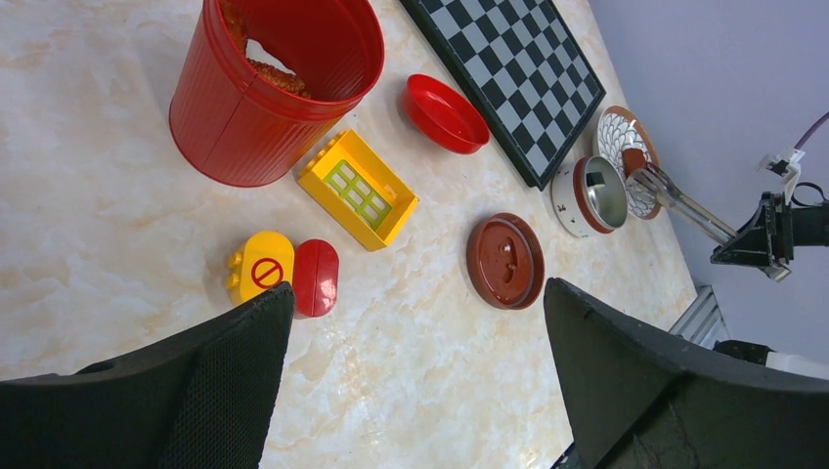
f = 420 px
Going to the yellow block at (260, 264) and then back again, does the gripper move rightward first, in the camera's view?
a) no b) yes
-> a)
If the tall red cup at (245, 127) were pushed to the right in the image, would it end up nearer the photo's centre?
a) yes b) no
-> a)
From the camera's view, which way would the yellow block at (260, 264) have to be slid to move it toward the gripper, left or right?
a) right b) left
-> a)
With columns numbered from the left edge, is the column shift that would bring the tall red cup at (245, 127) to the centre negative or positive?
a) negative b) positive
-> b)
